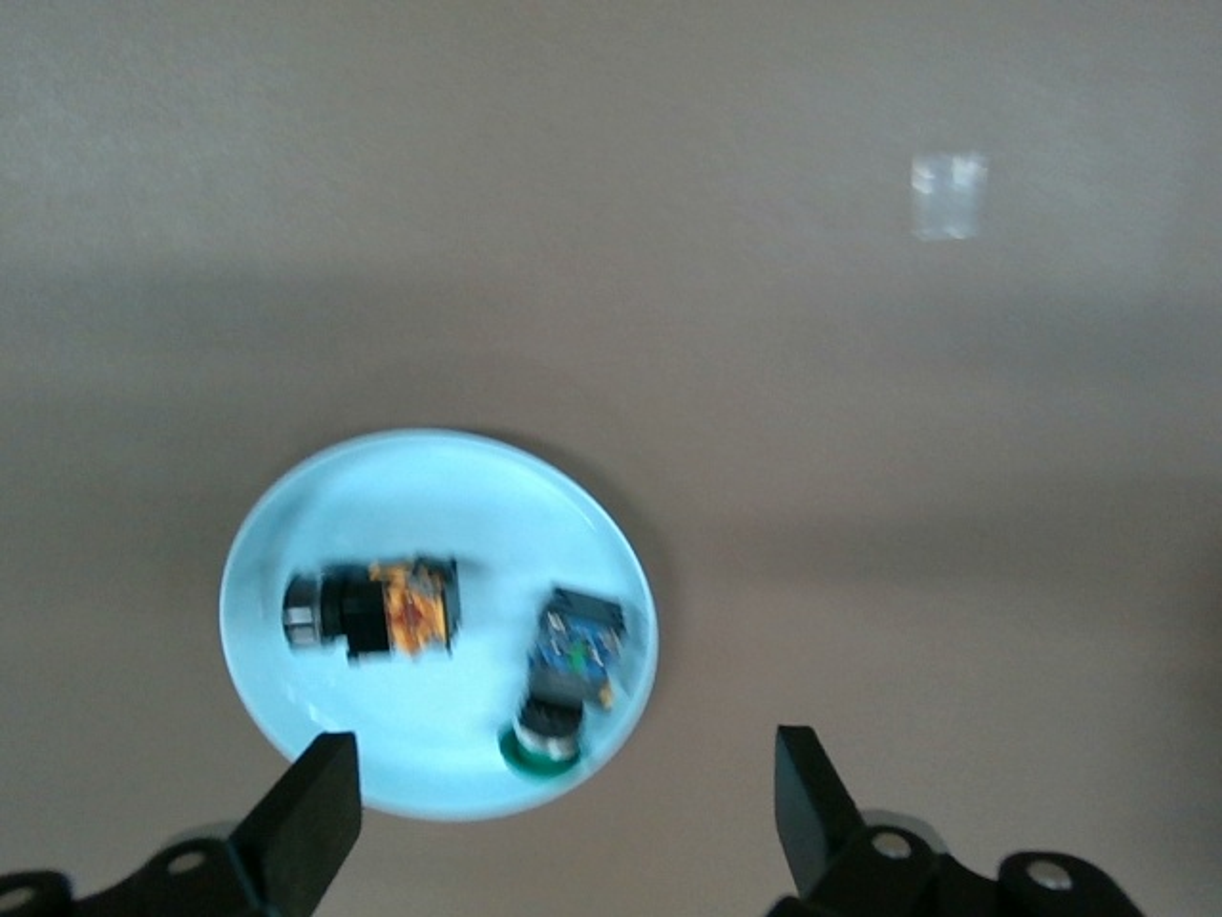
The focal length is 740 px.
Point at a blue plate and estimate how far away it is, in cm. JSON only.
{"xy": [464, 497], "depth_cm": 31.6}
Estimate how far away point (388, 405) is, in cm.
30.6
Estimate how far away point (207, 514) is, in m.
0.319
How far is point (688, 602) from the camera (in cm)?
33.5
